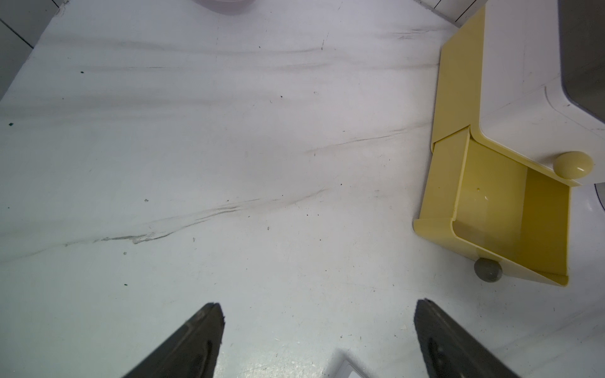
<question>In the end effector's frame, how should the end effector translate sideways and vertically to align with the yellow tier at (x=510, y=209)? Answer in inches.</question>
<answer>Move 13 in right and 4 in down.</answer>
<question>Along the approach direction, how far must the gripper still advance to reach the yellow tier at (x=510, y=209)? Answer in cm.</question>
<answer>About 23 cm along the axis.</answer>
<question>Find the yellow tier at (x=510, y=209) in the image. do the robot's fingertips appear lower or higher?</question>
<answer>The robot's fingertips are lower in the image.</answer>
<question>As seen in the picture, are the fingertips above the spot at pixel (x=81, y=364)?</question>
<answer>Yes.</answer>
